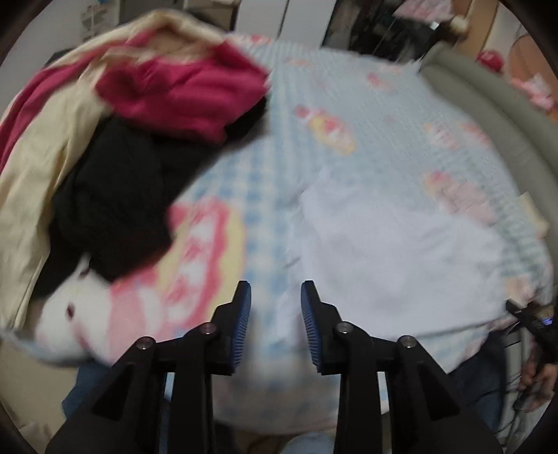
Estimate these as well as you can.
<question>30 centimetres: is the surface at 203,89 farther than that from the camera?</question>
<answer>Nope.</answer>
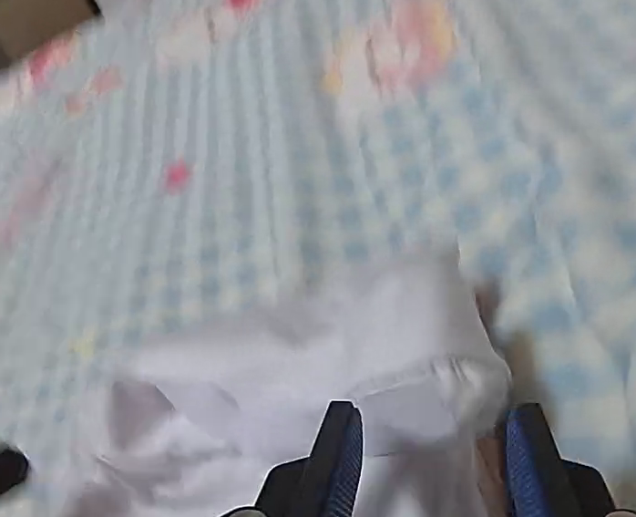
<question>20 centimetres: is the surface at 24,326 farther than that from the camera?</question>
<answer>Yep.</answer>
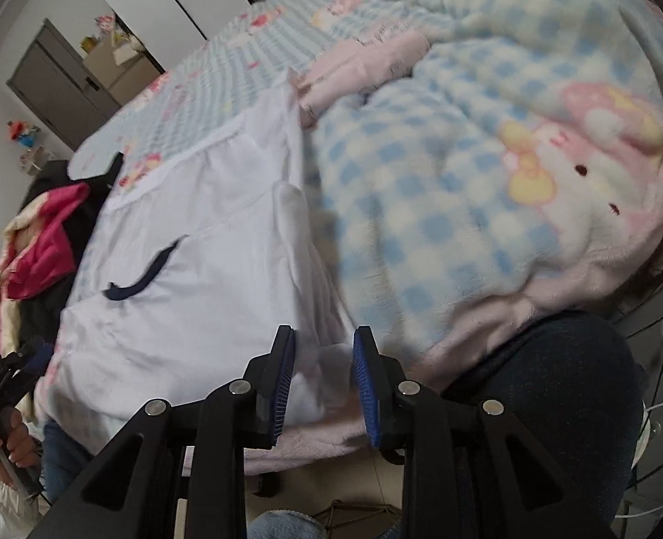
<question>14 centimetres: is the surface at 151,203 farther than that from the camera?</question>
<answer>Yep.</answer>
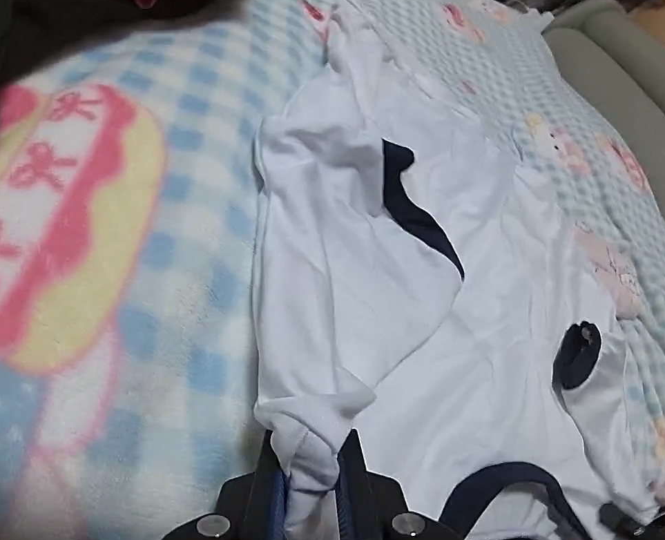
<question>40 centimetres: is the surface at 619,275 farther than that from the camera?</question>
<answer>Yep.</answer>
